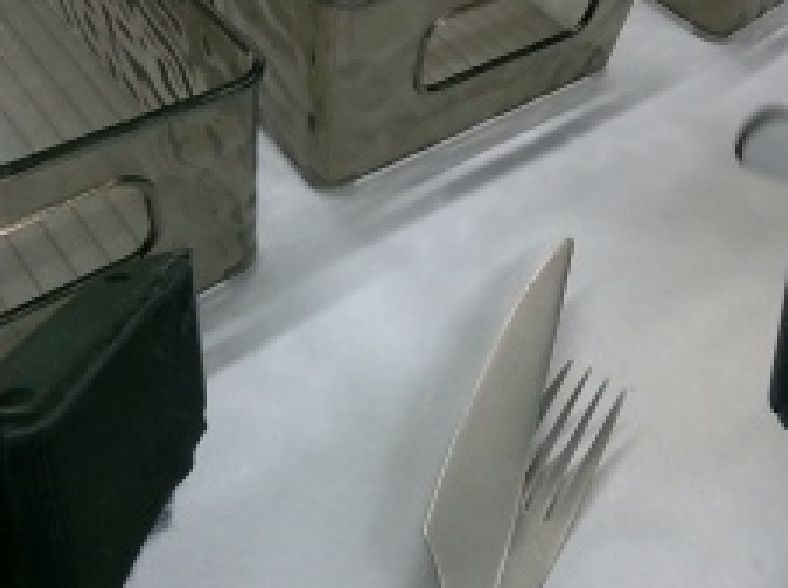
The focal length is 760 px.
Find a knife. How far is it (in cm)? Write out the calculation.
Position in the image: (474, 505)
Edge pixels: (458, 436), (529, 454)
Size in pixels = √((529 − 458)² + (454 − 436)²) = 73 px
Actual size ≈ 1.9 cm
Distance from the camera = focal length × actual size / size in pixels = 760 × 1.9 / 73 = 19.8 cm
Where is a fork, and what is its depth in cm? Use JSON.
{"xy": [558, 484], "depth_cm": 20.6}
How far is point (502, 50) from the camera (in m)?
0.320
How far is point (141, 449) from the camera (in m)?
0.079
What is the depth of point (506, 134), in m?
0.293
